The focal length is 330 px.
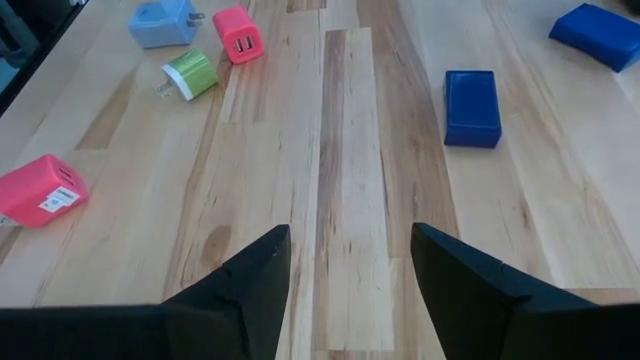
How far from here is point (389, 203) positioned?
0.211 metres

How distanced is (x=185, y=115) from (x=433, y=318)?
0.856ft

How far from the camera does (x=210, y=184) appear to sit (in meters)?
0.237

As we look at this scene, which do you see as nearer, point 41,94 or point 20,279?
point 20,279

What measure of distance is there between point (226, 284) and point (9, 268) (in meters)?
0.253

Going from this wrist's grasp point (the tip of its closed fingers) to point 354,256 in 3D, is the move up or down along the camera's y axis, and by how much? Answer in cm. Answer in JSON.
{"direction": "down", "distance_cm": 2.6}

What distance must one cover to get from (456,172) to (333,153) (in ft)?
0.282

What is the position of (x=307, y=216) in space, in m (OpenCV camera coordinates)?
(-0.012, 0.023, 0.214)

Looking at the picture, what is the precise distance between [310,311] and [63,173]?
0.670 feet

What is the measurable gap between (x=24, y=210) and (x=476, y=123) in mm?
309

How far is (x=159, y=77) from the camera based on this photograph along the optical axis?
314 mm

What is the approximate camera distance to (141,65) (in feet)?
1.074

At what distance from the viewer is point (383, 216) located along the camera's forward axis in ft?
0.678

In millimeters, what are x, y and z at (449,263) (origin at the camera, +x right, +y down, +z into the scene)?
(31, 20, 80)

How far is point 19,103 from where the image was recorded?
318mm

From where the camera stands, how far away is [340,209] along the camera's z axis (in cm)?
21.3

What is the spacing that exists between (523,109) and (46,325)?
278 mm

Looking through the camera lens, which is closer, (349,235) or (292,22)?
(349,235)

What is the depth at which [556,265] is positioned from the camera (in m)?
0.177

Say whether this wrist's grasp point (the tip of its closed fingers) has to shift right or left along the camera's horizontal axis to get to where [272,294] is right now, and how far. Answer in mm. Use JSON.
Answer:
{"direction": "left", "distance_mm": 24}

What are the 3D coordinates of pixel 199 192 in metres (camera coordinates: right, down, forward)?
(-0.091, 0.008, 0.234)

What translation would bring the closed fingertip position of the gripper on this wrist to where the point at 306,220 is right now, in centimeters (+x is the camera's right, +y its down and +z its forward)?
(-2.3, 0.7, 10.3)

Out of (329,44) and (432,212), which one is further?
(329,44)

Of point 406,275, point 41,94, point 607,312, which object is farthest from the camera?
point 41,94

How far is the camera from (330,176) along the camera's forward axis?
22.8cm

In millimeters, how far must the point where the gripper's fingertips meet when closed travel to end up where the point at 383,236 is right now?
95

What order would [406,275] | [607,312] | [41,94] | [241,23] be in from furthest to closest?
[41,94], [241,23], [406,275], [607,312]
